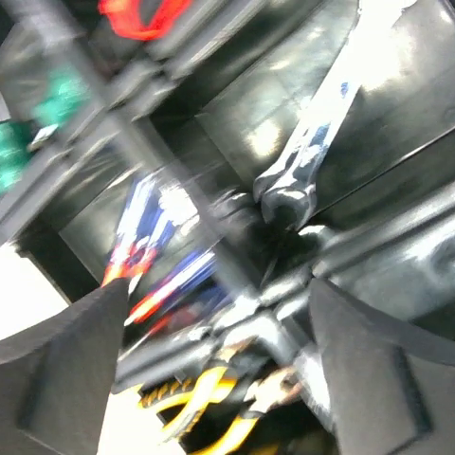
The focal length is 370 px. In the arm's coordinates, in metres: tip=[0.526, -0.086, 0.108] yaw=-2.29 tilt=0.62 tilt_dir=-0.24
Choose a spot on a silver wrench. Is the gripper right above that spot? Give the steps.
Silver wrench: at (289, 201)
Where the gripper would land: (246, 249)
Offset right in the image ≈ 0.014 m
Offset up in the image ≈ 0.012 m
Image right, in the arm's axes = (cos(yaw), sin(yaw)) = (cos(-2.29), sin(-2.29)) = (-0.659, -0.752)
Image up, in the arm's axes = (-sin(yaw), cos(yaw)) = (0.752, -0.659)
Move = offset right × image right + offset up × image up = 0.014 × (-0.659, -0.752) + 0.012 × (0.752, -0.659) = (0.000, -0.018) m
Goal = tip + move = (0.526, -0.086) + (0.000, -0.018) = (0.526, -0.104) m
Length of the move = √(0.000² + (-0.018)²) = 0.018 m
Lined up (within 0.02 m)? 0.018 < 0.02, so yes
